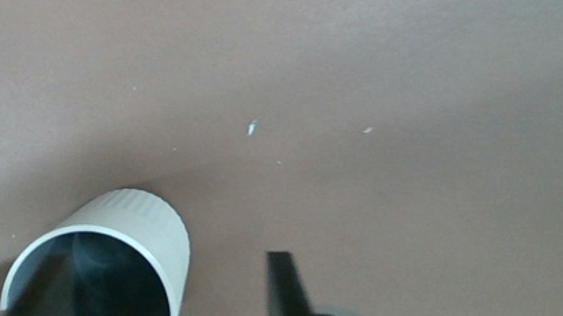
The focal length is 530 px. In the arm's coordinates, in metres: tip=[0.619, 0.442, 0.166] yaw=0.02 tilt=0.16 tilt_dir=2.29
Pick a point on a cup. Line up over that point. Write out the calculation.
Cup: at (125, 289)
Where the gripper would land: (211, 181)
Offset right in the image ≈ -0.049 m
Offset up in the image ≈ -0.059 m
Image right, in the arm's axes = (cos(yaw), sin(yaw)) = (cos(0.02), sin(0.02)) = (1.000, 0.020)
Image up, in the arm's axes = (-sin(yaw), cos(yaw)) = (-0.020, 1.000)
Move = offset right * image right + offset up * image up = -0.049 * (1.000, 0.020) + (-0.059) * (-0.020, 1.000) = (-0.048, -0.060) m
Target = tip + move = (0.619, 0.442) + (-0.048, -0.060) = (0.571, 0.382) m
Distance to move = sqrt((-0.048)^2 + (-0.060)^2) = 0.077 m
Already lined up (within 0.02 m)? 0.077 >= 0.02, so no
